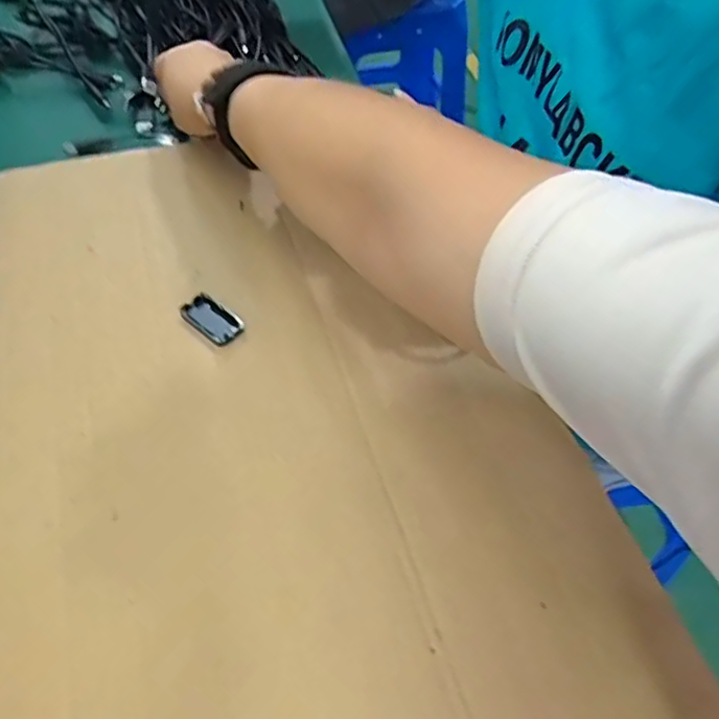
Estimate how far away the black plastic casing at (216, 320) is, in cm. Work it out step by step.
Edges: (190, 301), (236, 338)
Physical size ≈ 3.8 cm
Apparent size = √((236 - 190)² + (338 - 301)²) = 59 px
Focal length ≈ 650 px
Distance from the camera = focal length · physical size / apparent size = 650 · 3.8 / 59 = 41.9 cm
